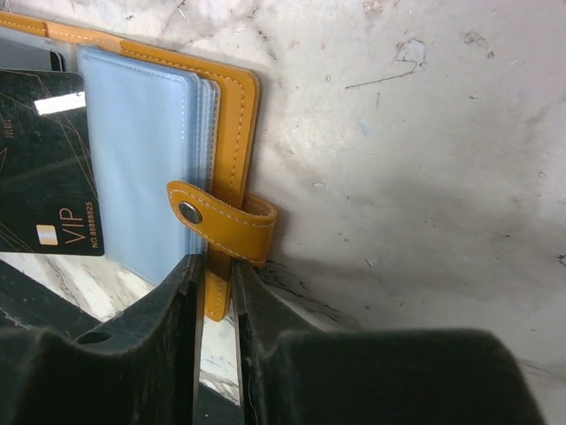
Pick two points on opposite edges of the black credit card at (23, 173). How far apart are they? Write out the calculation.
Real size: about 8.3 cm
Edge pixels: (10, 70), (34, 252)
Size in the image = sqrt((34 - 10)^2 + (252 - 70)^2) = 184 px
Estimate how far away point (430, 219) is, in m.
0.10
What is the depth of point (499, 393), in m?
0.03
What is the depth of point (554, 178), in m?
0.08
